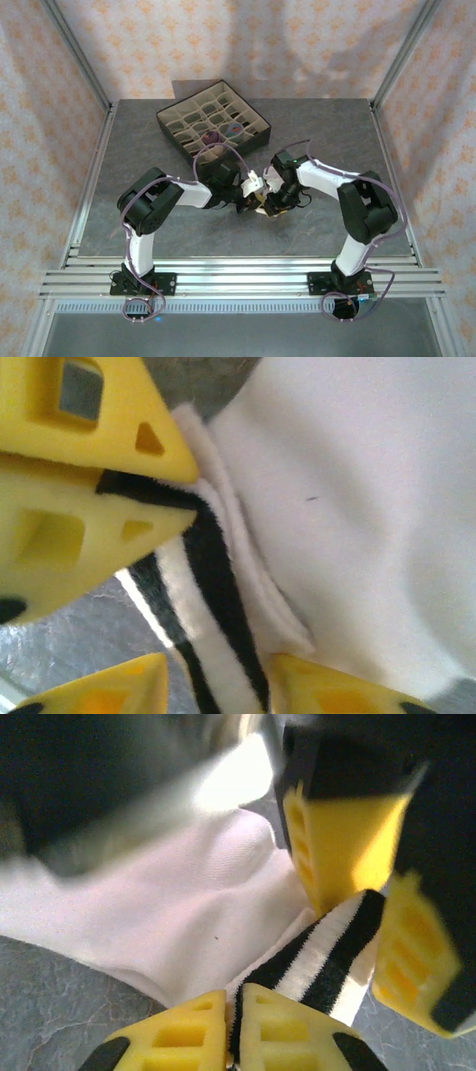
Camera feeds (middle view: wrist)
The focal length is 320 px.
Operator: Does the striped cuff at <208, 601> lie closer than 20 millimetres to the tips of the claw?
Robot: No.
